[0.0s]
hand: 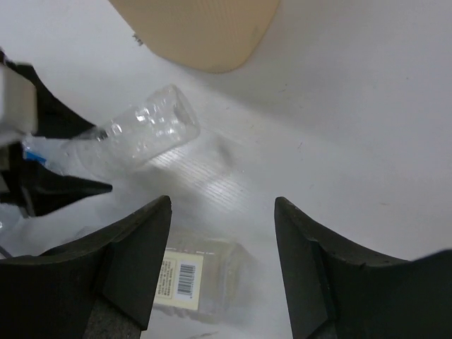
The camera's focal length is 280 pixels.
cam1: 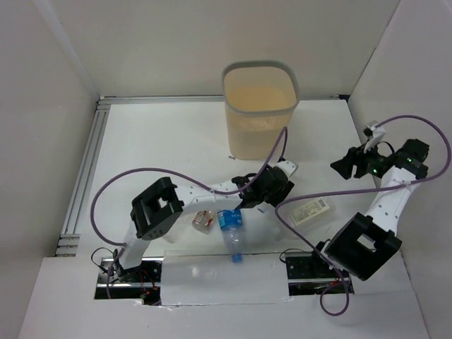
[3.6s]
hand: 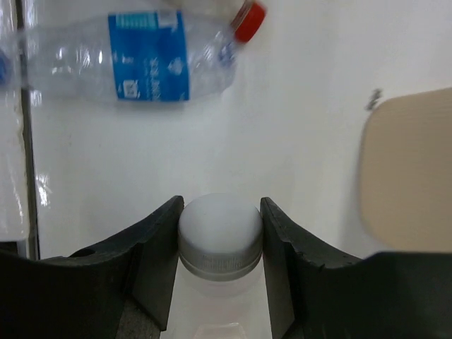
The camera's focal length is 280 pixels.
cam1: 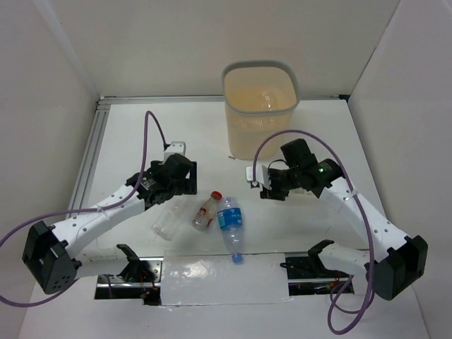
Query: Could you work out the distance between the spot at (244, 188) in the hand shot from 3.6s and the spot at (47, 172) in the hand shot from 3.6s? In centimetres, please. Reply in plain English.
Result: From the spot at (244, 188) in the hand shot from 3.6s to the spot at (47, 172) in the hand shot from 3.6s it is 21 cm.
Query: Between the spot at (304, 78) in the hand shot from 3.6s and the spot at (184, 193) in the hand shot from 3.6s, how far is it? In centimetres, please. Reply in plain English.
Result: Measured point to point, the spot at (184, 193) in the hand shot from 3.6s and the spot at (304, 78) in the hand shot from 3.6s are 19 cm apart.
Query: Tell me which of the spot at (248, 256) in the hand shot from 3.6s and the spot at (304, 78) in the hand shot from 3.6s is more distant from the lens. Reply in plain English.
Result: Ranking the spot at (248, 256) in the hand shot from 3.6s and the spot at (304, 78) in the hand shot from 3.6s by depth, the farther comes out as the spot at (304, 78) in the hand shot from 3.6s.
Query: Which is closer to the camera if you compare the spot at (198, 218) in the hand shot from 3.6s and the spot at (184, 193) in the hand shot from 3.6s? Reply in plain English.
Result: Out of the spot at (198, 218) in the hand shot from 3.6s and the spot at (184, 193) in the hand shot from 3.6s, closest to the camera is the spot at (198, 218) in the hand shot from 3.6s.
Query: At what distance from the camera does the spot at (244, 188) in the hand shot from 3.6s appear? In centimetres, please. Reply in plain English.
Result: The picture puts the spot at (244, 188) in the hand shot from 3.6s at a depth of 33 cm.
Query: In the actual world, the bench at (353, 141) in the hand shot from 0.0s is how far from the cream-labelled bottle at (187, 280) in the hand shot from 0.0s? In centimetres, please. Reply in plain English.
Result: The straight-line distance between the bench at (353, 141) in the hand shot from 0.0s and the cream-labelled bottle at (187, 280) in the hand shot from 0.0s is 26 cm.
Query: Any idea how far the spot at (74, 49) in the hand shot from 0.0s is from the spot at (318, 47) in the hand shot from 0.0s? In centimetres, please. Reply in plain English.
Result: As the crow flies, the spot at (74, 49) in the hand shot from 0.0s to the spot at (318, 47) in the hand shot from 0.0s is 40 cm.
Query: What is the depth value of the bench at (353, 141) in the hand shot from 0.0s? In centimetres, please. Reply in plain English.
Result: The distance from the camera to the bench at (353, 141) in the hand shot from 0.0s is 35 cm.
